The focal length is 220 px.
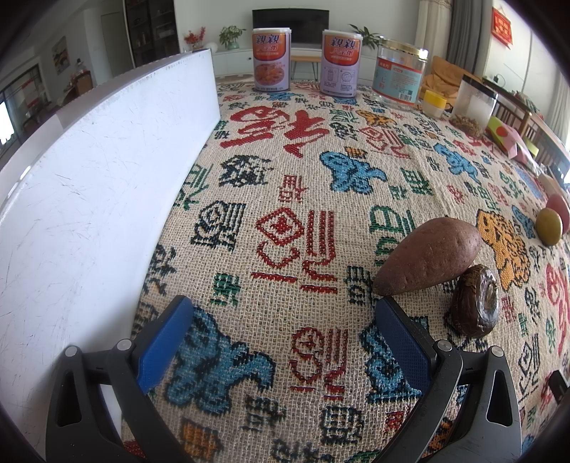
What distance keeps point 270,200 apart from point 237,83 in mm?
372

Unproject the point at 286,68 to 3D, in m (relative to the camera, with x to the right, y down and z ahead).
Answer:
(0.007, -0.280, 0.290)

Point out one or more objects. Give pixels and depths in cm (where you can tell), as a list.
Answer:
- woven tablecloth (285, 178): 17.4 cm
- dark passion fruit (476, 301)
- white bin (100, 185): 7.7 cm
- sweet potato (429, 256): 9.7 cm

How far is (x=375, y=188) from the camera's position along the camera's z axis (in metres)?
0.17

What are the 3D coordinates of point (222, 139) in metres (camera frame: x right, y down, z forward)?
(-0.065, -0.105, 0.217)

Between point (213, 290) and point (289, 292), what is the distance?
0.04m

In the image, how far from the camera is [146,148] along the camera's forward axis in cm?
11.3

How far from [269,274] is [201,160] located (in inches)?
5.44

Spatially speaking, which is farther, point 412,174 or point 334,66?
point 334,66

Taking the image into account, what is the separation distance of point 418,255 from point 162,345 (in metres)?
0.13

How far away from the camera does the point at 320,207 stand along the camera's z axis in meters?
0.15

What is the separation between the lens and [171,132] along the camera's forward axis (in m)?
0.14

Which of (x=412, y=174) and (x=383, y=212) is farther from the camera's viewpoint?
(x=412, y=174)

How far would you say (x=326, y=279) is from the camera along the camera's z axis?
122 mm

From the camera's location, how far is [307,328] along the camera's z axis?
106mm

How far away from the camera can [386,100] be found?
0.29m

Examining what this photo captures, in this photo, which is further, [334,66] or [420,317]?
[334,66]

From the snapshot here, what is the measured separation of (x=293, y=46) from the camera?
182.3 centimetres
